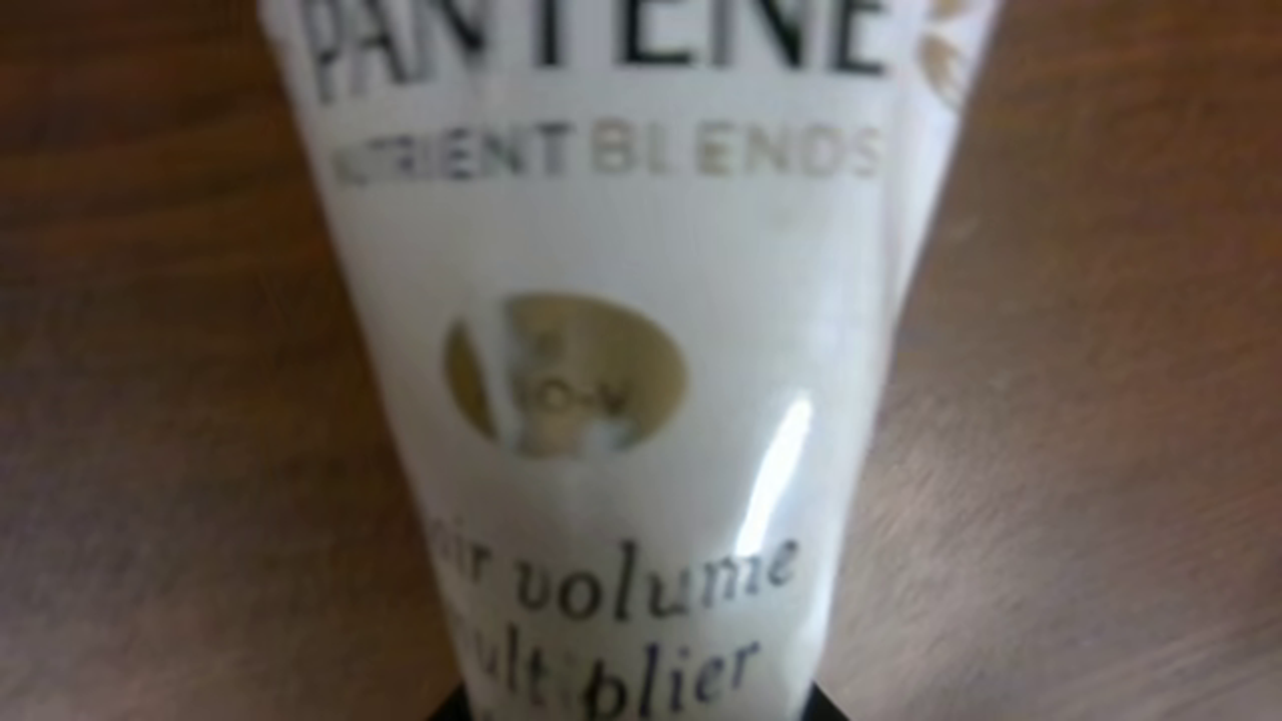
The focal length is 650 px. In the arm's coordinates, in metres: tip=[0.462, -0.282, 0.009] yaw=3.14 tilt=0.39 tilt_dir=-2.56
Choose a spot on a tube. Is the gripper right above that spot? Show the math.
Tube: at (629, 177)
Spot straight below the gripper: (608, 541)
Gap right in the picture ~ -0.009 m (as if seen from straight overhead; perspective puts the point's pixel right of the landing spot)
Gap up in the picture ~ 0.057 m
Picture right, in the arm's axes = (cos(yaw), sin(yaw)) = (cos(3.14), sin(3.14)) = (-1.000, 0.002)
Picture up, in the arm's axes = (-sin(yaw), cos(yaw)) = (-0.002, -1.000)
Move = gap right * picture right + gap up * picture up = -0.009 * (-1.000, 0.002) + 0.057 * (-0.002, -1.000) = (0.009, -0.057) m
Goal = tip + move = (0.462, -0.282) + (0.009, -0.057) = (0.471, -0.339) m
Distance to move = sqrt(0.009**2 + (-0.057)**2) = 0.058 m
Lined up (within 0.02 m)? 0.058 >= 0.02, so no
